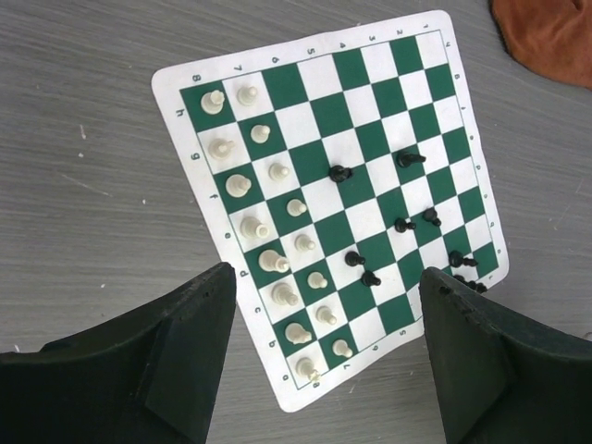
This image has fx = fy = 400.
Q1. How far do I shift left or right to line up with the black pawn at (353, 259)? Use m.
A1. right 0.024

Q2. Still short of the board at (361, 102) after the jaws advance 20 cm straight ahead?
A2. Yes.

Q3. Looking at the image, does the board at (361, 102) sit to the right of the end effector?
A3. Yes.

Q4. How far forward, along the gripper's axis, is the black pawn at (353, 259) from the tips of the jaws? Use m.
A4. 0.151

